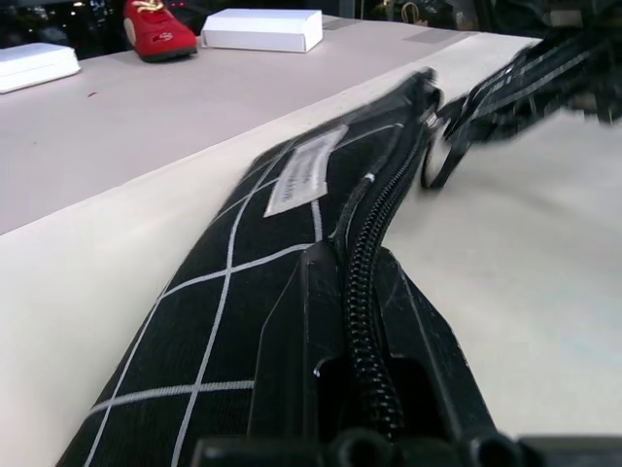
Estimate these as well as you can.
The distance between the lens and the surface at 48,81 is 50.3 cm.
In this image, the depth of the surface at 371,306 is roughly 6.7 cm.
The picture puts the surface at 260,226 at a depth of 14.0 cm.
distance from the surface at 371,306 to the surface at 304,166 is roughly 10.2 cm
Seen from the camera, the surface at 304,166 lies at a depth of 16.0 cm.
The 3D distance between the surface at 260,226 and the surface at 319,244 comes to 6.0 cm.
